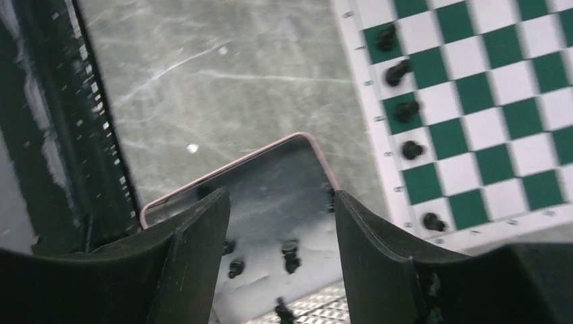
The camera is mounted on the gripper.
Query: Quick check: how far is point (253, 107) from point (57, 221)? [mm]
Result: 246
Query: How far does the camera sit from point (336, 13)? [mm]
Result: 298
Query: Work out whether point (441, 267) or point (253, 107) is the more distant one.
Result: point (253, 107)
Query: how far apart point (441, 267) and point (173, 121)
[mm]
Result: 312
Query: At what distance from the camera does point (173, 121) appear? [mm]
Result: 311
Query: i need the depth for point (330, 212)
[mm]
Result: 300
